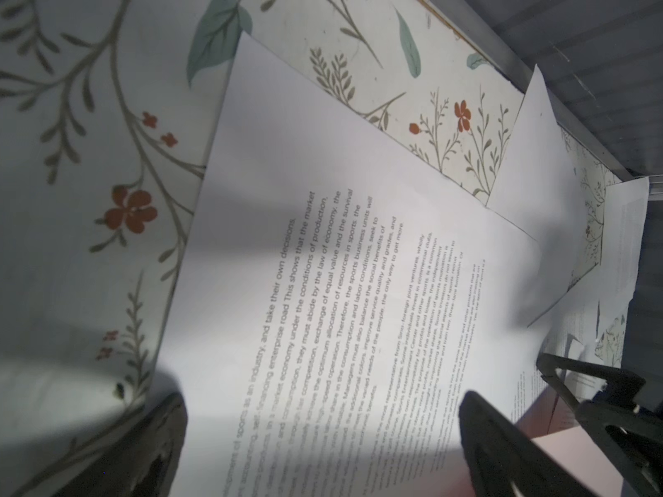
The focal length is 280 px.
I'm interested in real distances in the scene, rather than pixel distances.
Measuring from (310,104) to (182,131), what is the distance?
0.169ft

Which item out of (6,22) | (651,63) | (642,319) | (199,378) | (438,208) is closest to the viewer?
(6,22)

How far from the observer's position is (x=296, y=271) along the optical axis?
0.384 feet

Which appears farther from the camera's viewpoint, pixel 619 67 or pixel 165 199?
pixel 619 67

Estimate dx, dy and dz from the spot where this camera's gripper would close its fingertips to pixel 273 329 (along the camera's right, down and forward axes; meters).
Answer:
(-0.020, -0.020, 0.019)

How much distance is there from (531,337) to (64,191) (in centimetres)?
34.6

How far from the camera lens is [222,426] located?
0.340 feet

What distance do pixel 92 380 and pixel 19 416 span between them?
1.6 cm

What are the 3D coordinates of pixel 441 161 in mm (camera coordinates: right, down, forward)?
(66, -49, 170)

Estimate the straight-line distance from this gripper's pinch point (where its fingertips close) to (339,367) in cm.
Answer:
4.2

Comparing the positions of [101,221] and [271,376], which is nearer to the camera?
[101,221]

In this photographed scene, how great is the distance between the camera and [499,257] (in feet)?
0.736

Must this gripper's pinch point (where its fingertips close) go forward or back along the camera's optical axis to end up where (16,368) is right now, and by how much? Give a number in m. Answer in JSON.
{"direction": "back", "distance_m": 0.024}

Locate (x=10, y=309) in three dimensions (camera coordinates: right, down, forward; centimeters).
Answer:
(-8.2, 1.5, 6.9)

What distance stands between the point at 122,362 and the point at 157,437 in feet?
0.079

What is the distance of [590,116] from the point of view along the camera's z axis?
14.01 inches

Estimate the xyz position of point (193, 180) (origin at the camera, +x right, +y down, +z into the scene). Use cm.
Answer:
(-4.6, -2.1, 9.1)

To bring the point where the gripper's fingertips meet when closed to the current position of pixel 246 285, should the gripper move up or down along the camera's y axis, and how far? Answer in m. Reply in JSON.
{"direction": "up", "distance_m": 0.038}

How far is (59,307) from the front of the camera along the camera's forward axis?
7.4 centimetres

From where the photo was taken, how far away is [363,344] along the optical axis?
0.144 metres

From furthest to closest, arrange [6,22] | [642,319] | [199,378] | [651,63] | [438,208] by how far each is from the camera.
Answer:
[642,319] → [651,63] → [438,208] → [199,378] → [6,22]

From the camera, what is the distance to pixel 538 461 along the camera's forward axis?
67 millimetres

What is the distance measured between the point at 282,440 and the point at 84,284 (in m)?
0.094

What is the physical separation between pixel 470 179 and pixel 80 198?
7.98 inches

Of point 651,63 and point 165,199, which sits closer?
point 165,199

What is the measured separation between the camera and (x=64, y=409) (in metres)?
0.076

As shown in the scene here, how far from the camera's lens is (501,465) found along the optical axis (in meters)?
0.074
